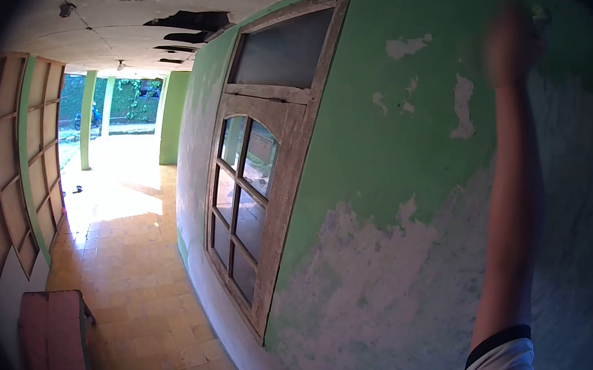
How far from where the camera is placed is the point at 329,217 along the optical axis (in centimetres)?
53.2

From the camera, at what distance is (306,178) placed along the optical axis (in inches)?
23.52

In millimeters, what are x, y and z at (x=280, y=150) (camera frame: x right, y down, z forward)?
(-49, -108, 689)

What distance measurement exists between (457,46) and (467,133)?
16.9 cm

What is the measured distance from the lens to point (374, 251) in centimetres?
43.5

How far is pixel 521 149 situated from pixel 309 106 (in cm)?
50.4

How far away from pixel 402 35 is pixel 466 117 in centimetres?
21.9

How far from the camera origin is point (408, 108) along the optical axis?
14.42 inches

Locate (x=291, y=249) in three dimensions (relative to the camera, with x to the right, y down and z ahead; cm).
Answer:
(-1.8, 19.3, 65.7)

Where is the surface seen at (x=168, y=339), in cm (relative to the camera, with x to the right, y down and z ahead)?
(-114.6, 130.4, 136.5)

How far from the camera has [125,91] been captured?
837.5cm

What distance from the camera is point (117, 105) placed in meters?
8.338

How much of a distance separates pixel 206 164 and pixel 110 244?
2.210 m

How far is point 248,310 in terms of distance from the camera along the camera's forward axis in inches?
38.66

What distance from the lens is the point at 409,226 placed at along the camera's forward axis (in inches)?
14.73

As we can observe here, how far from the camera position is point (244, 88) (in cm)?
88.8
